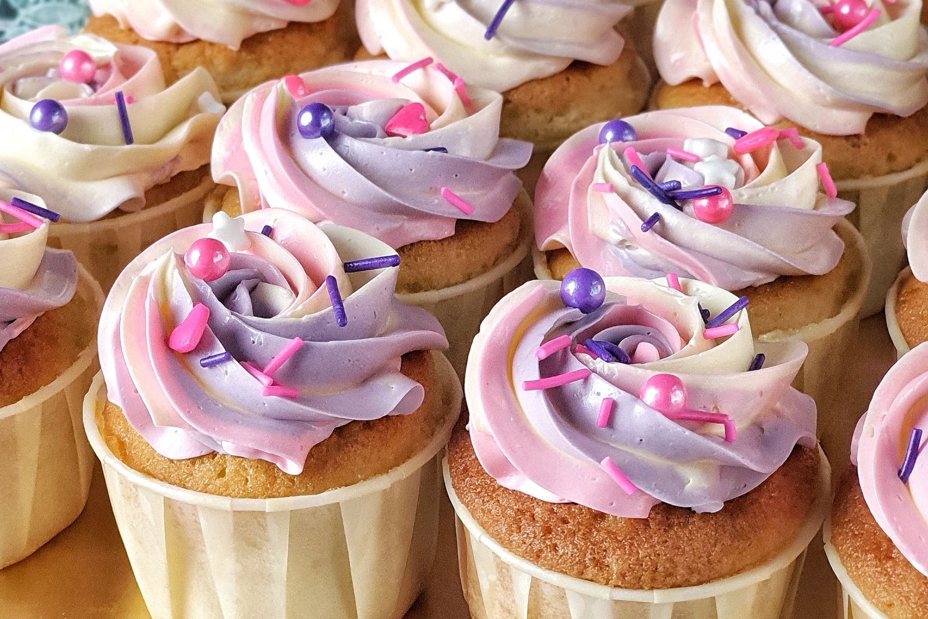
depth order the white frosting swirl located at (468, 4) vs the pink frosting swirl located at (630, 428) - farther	The white frosting swirl
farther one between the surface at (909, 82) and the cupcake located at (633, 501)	The surface at (909, 82)
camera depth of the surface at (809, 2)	530 mm
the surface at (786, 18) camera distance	531 mm
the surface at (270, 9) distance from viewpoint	556 mm
